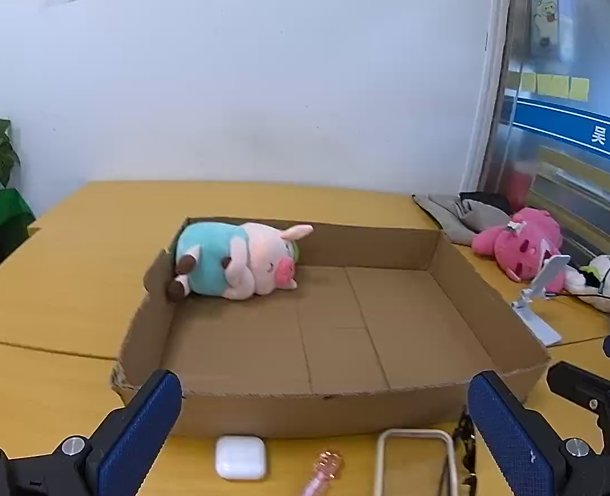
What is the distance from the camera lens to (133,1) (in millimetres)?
762

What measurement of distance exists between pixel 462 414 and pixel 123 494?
0.351 metres

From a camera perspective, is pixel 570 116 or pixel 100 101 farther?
pixel 100 101

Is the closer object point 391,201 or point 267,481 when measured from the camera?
point 267,481

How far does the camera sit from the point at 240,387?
340 mm

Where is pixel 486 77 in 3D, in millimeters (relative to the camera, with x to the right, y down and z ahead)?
(628, -615, 998)

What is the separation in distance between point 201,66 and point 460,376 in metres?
1.007

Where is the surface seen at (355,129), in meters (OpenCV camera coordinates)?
(0.157, -0.378, 1.046)

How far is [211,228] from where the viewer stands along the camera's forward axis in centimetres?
45.1

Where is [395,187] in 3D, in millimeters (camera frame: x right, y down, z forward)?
(310, -209, 1152)

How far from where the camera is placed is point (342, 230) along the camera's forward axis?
57.5cm

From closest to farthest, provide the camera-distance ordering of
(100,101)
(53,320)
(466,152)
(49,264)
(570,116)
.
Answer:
(53,320), (49,264), (570,116), (100,101), (466,152)

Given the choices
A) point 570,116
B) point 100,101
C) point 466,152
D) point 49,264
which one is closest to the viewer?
point 49,264

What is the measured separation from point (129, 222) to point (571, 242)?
1.182 m

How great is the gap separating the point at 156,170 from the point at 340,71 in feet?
2.123

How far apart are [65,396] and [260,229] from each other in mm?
337

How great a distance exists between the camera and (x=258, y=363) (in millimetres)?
373

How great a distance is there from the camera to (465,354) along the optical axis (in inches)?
16.40

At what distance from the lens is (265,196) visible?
94.5 centimetres

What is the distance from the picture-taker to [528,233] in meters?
0.624

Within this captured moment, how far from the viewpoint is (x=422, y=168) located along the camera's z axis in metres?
1.132

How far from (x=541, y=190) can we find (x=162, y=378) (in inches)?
46.78

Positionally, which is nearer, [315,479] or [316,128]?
[315,479]
